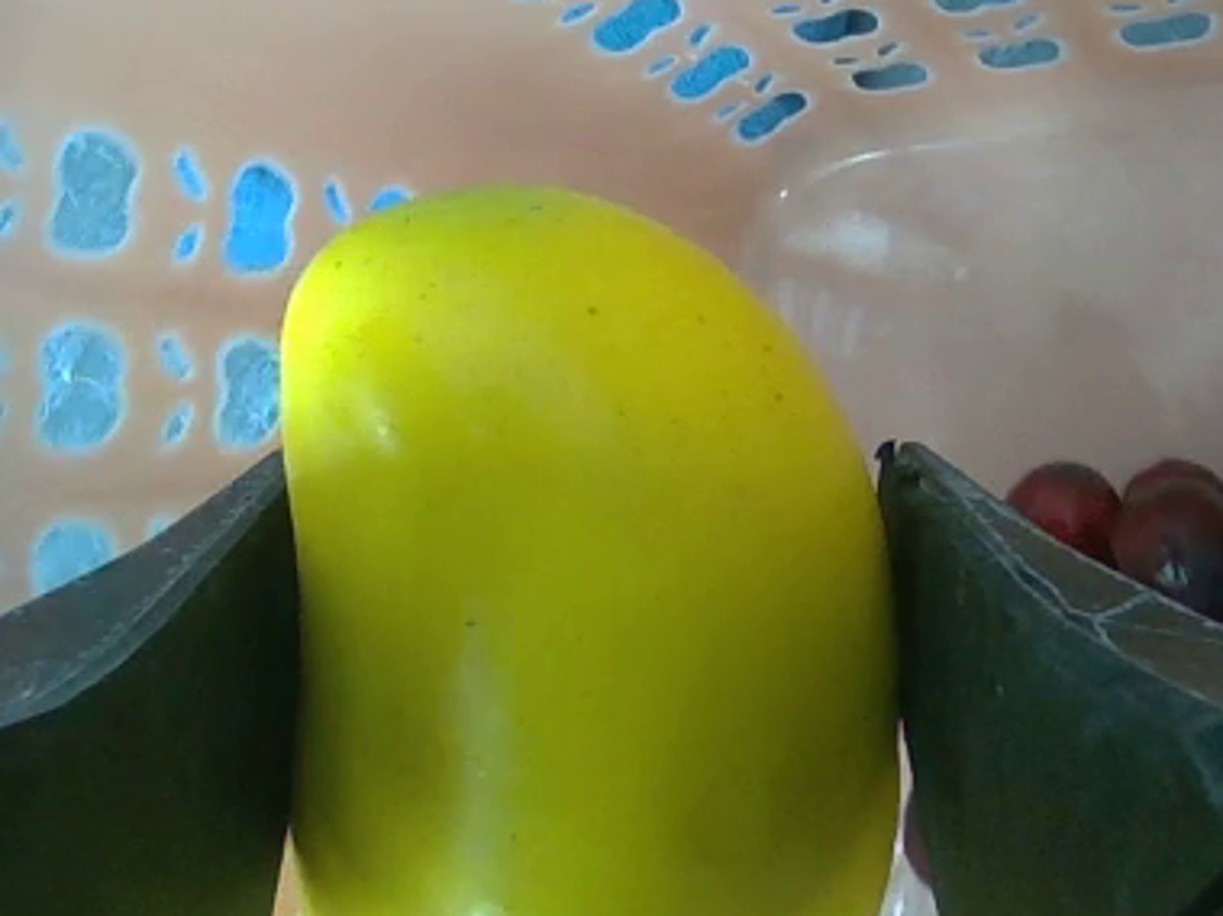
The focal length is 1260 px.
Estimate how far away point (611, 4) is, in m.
0.180
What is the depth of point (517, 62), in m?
0.182
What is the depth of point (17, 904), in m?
0.070
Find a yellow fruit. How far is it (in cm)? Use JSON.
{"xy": [601, 762], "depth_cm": 10.5}
